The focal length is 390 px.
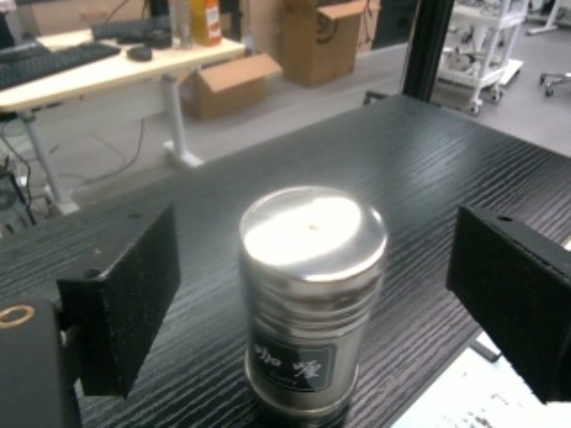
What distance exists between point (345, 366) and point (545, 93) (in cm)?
333.7

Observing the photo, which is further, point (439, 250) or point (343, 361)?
point (439, 250)

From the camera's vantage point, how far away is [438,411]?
0.361 metres

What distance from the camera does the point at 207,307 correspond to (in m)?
0.179

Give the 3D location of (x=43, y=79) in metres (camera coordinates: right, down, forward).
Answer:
(-0.692, -0.386, 1.082)

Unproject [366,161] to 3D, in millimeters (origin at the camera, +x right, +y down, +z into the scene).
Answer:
(60, -39, 288)

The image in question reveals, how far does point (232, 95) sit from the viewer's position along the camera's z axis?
92.61 inches

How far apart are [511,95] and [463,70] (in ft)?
1.541

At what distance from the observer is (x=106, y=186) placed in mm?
1777

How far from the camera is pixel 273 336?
10.8 cm

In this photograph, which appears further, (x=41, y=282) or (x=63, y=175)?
(x=63, y=175)

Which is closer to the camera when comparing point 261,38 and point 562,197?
point 562,197

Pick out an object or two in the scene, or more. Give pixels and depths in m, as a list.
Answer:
- upright steel canister [313,298]: 0.094 m

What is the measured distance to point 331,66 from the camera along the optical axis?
278.9 cm

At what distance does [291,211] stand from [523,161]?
0.853 ft

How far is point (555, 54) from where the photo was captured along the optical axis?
351.3 cm

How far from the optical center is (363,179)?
0.269m

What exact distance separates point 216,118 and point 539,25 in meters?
4.055
